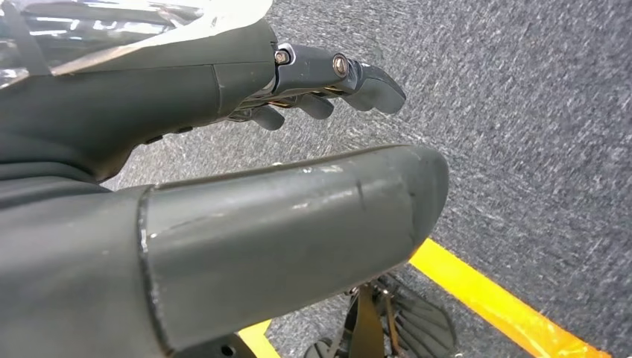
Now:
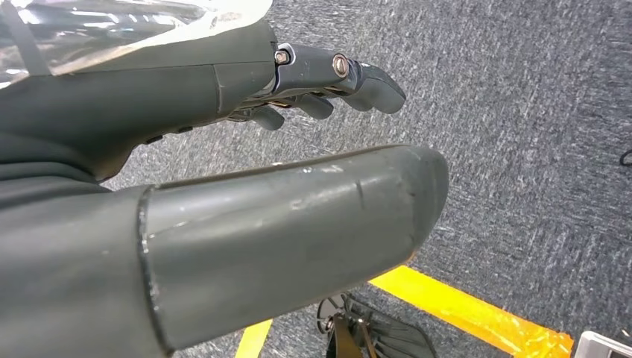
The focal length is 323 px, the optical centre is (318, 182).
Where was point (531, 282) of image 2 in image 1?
[579, 292]
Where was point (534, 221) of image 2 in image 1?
[601, 229]
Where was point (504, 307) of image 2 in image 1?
[541, 311]
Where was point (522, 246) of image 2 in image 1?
[579, 253]
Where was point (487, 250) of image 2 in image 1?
[536, 248]
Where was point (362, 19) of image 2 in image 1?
out of view
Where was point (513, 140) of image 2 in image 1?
[599, 133]
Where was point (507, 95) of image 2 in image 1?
[607, 78]
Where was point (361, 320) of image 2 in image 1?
[386, 291]
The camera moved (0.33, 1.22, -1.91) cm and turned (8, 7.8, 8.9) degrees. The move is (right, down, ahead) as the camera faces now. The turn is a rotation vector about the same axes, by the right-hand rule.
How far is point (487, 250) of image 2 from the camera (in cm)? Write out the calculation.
Same point in image 1: (536, 248)
Lens distortion: small
Without the rotation = (536, 248) rotated by (-8, -7.8, -8.9) degrees = (493, 259)
Disparity in y = 259 - 250 = 9 px, too small to triangulate
Depth by eye ≈ 58.0 cm
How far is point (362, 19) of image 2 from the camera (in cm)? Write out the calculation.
Same point in image 1: out of view, so can't triangulate
Depth by eye ≈ 81.7 cm
